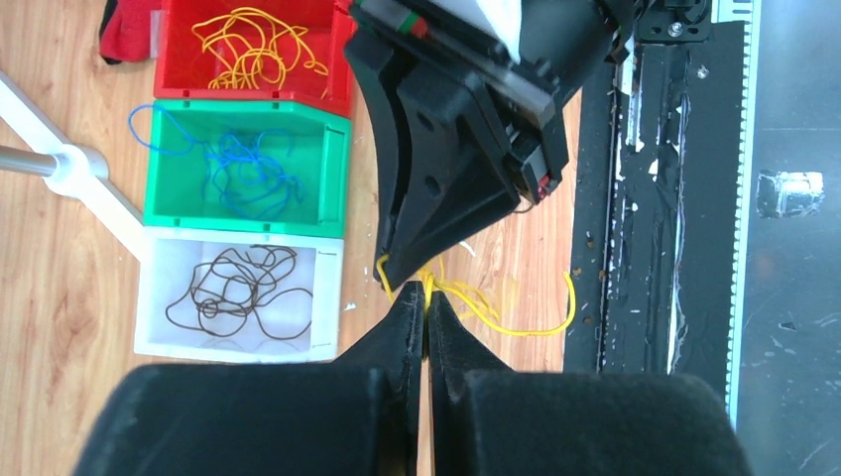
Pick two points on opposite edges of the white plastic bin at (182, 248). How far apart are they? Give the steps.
Actual size ≈ 18.8 cm
Opposite edges: (138, 291), (339, 303)
Apparent size = √((339 - 138)² + (303 - 291)²) = 201 px
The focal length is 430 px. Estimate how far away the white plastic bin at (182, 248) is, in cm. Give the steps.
Depth = focal length · actual size / apparent size = 430 · 18.8 / 201 = 40.2 cm
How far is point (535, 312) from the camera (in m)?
0.44
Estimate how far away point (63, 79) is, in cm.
49.9
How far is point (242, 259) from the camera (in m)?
0.47
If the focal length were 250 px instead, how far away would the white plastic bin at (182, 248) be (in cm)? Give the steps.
Depth = focal length · actual size / apparent size = 250 · 18.8 / 201 = 23.4 cm
